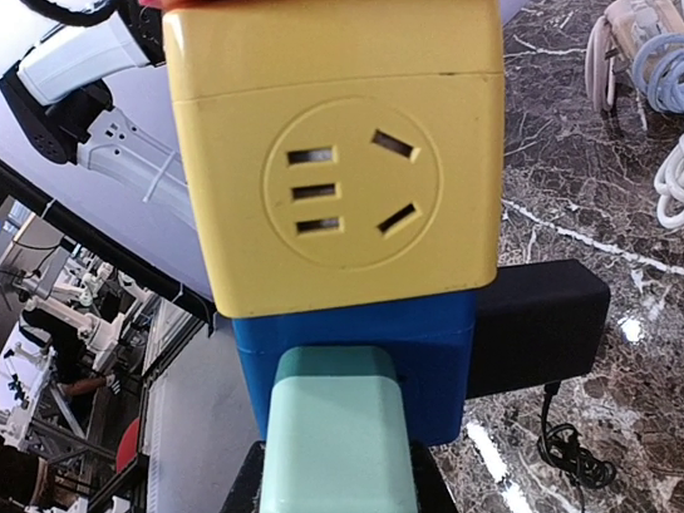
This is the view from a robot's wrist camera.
> Point (x=672, y=440) to point (x=75, y=68), how far (cm)?
49.6 cm
> Is point (x=153, y=409) further away from the camera than the black adapter @ (x=539, y=325)?
yes
> camera to point (x=75, y=68) distance pls
I need it in cm.
28.3 cm
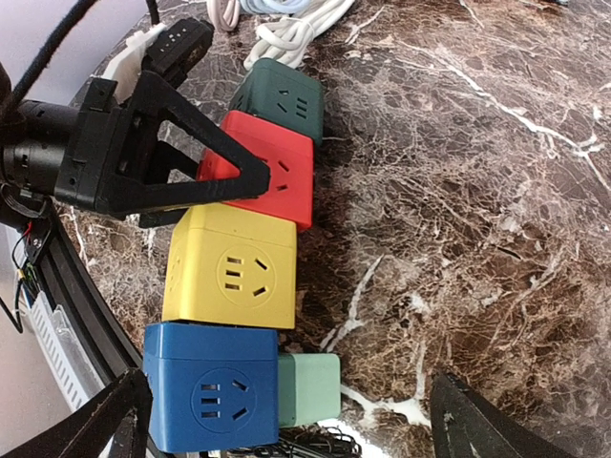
> The pale green plug @ (x=307, y=387) to point (x=130, y=292), how far (cm)?
19.5 cm
> Is the pale green plug @ (x=307, y=387) further away from the camera than point (x=388, y=230)?
no
> camera to point (x=265, y=135) distance pls
I need it in cm.
18.1 cm
